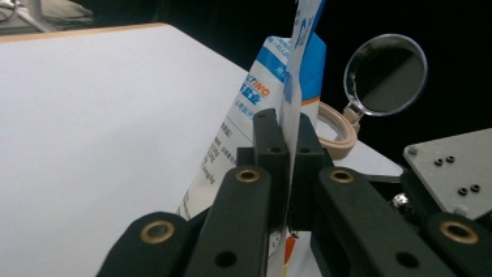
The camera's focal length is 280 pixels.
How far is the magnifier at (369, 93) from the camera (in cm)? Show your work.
Actual span ≈ 6.5 cm
Edge pixels: (347, 65), (385, 114)
Span in pixels = √((385 - 347)² + (114 - 65)²) = 62 px
Depth = focal length · actual span / span in pixels = 280 · 6.5 / 62 = 29.4 cm
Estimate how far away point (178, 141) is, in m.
0.314
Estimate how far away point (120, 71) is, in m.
0.376
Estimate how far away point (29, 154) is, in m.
0.236
